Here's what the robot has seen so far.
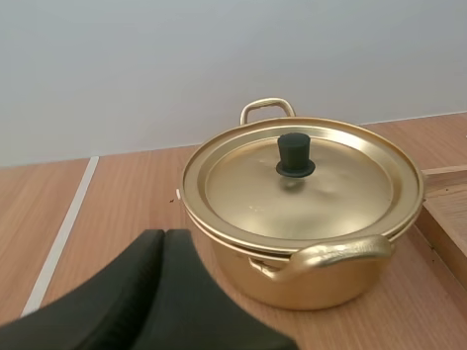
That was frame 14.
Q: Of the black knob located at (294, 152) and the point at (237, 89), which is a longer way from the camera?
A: The farther one is the point at (237, 89).
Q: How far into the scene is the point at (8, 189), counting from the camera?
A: Close to 17.4 inches.
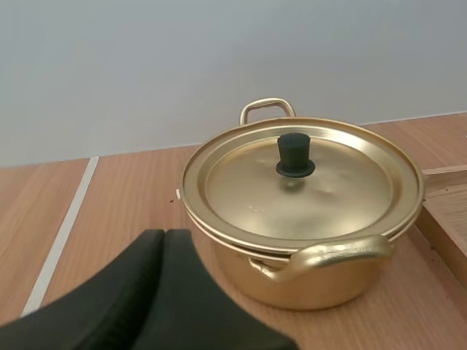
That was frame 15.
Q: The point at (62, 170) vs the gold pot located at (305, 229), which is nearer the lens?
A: Pretty sure it's the gold pot located at (305, 229).
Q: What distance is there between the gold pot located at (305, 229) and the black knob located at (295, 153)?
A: I'd say 2.3 inches.
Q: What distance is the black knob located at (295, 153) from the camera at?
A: Somewhere near 10.7 inches.
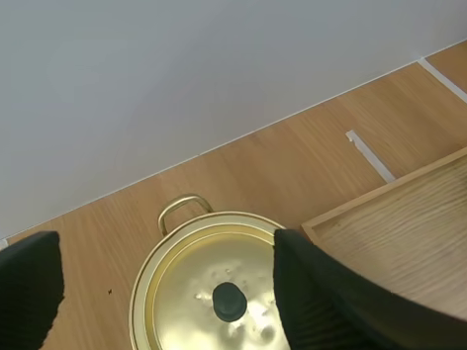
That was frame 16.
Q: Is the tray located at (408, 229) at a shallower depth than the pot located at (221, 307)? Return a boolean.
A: false
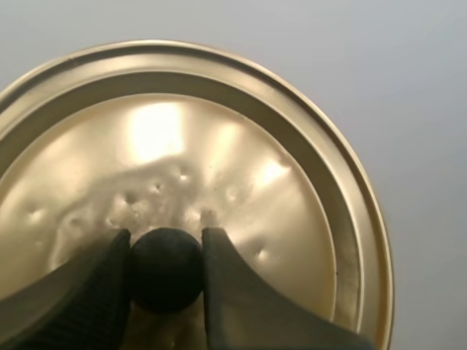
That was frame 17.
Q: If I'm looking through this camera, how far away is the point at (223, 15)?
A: The depth is 15.8 inches.
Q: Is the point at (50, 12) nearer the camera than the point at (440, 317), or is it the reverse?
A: The point at (50, 12), it seems.
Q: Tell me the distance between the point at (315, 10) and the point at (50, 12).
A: My estimate is 11.1 inches.
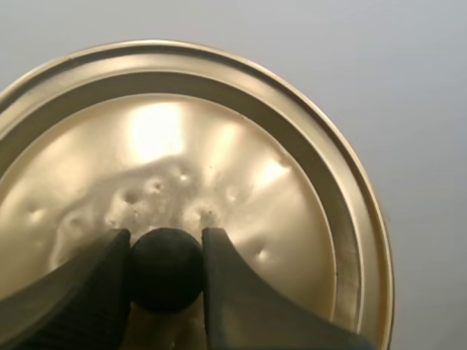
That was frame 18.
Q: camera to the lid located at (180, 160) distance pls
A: About 6.1 inches.
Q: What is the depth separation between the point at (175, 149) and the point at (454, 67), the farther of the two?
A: That's about 11.0 inches.
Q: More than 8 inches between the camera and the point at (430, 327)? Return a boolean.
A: true
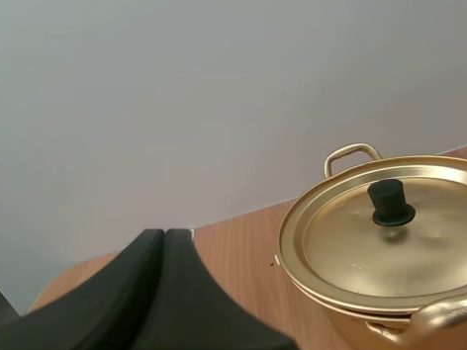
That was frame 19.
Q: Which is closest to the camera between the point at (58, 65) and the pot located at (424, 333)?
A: Should be the pot located at (424, 333).
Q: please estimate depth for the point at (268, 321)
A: Around 13.4 inches.
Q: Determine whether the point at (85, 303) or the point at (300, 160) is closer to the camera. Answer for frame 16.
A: Closer: the point at (85, 303)
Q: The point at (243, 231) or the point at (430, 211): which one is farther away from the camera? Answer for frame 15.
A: That's the point at (430, 211).
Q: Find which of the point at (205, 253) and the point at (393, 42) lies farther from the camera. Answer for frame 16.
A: Looks like the point at (393, 42).
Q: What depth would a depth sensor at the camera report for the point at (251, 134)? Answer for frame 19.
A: 18.3 inches from the camera.
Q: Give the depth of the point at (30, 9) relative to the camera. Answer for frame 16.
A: It's about 9.8 inches away.
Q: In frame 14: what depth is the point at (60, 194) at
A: About 16.7 inches from the camera.
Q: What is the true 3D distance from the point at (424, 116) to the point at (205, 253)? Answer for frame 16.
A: I'd say 13.6 inches.
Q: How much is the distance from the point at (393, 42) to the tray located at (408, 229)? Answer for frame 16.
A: Roughly 9.4 inches in a straight line.
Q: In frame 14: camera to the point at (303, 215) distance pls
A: Close to 9.8 inches.
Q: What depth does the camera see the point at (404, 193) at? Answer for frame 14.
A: Depth: 10.2 inches.
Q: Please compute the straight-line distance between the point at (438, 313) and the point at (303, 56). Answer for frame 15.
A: About 11.5 inches, straight-line.
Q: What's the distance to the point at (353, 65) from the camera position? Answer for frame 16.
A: It's 19.6 inches away.
